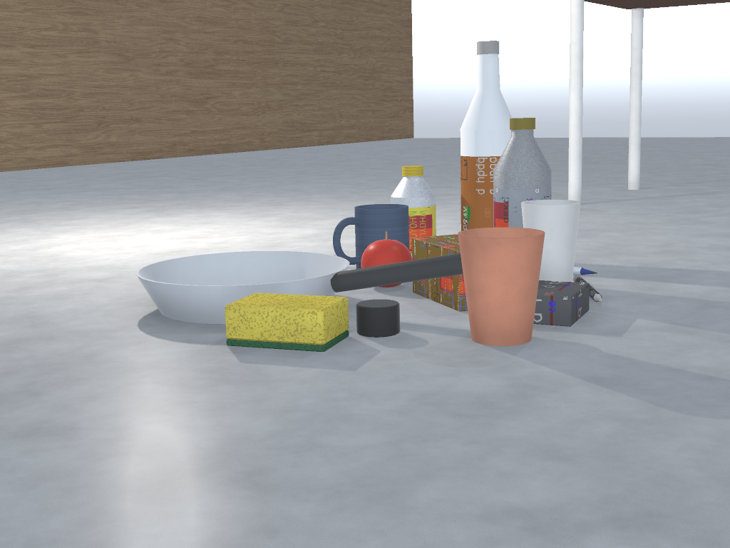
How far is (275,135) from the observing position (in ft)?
16.91

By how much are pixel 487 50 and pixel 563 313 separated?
0.47m

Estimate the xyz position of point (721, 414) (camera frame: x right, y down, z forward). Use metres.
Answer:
(0.252, 0.100, 0.691)

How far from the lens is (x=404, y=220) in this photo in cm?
127.0

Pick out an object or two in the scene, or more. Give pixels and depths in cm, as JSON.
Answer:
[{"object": "cup", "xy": [556, 235], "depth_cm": 106.8}]

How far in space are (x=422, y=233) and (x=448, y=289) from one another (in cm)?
29.3

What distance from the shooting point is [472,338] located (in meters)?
0.92

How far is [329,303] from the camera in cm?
91.7

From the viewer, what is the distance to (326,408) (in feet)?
2.39

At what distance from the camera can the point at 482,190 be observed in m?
1.31

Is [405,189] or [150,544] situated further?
[405,189]

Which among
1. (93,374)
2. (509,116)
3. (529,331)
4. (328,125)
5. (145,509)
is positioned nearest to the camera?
(145,509)

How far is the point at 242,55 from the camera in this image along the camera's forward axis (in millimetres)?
4894

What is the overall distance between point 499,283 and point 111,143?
361.3 centimetres

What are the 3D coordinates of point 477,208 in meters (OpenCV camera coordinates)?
(0.152, -0.088, 1.315)

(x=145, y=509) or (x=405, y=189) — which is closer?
(x=145, y=509)

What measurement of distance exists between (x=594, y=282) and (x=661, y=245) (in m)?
0.34

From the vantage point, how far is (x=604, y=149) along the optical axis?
4.30 metres
